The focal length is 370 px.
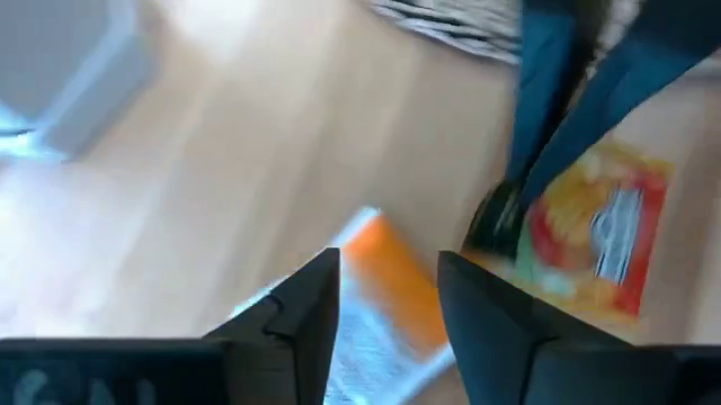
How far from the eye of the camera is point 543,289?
5.28 inches

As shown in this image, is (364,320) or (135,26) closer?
(364,320)

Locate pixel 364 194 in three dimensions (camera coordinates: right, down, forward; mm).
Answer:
(1, -5, 153)

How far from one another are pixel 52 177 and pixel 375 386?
0.589 feet

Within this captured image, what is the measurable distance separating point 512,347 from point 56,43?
0.652ft

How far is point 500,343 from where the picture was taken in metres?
0.070

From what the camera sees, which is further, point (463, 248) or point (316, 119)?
point (316, 119)

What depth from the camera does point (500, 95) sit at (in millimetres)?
156

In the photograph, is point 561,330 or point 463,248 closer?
point 561,330

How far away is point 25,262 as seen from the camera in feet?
0.543

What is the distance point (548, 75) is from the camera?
0.095 m

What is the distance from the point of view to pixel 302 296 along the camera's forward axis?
7.4cm

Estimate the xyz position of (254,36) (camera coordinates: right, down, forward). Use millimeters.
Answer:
(-54, -84, 180)

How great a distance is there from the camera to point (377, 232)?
145 mm

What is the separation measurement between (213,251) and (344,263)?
58mm

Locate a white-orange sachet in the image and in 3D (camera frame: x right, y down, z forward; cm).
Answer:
[389, 295], at (1.0, 3.4, 13.8)

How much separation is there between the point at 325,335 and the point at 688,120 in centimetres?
16.4

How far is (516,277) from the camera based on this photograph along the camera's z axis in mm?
136
